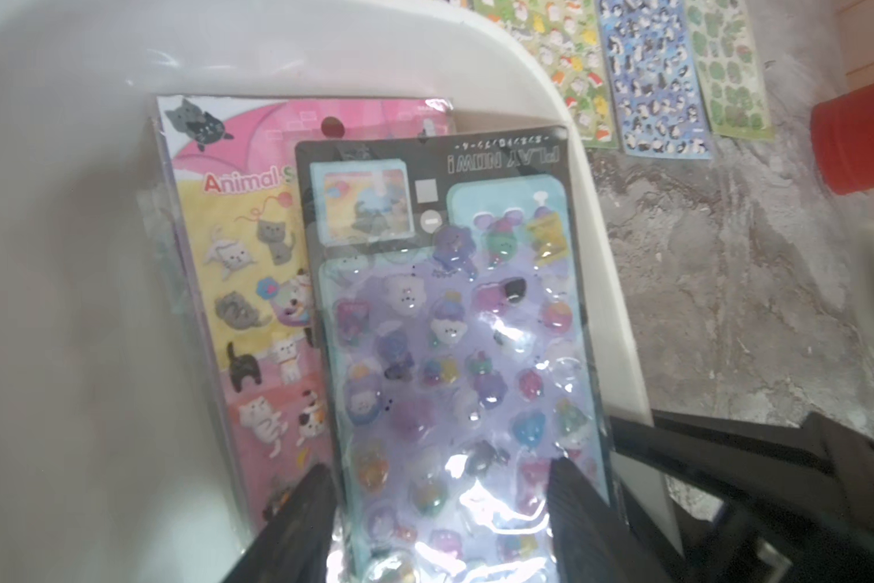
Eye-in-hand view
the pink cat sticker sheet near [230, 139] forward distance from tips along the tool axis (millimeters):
47
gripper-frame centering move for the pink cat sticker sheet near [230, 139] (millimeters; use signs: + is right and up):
(-59, 66)
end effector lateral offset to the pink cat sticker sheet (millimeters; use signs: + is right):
-59
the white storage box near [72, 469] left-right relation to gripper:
left
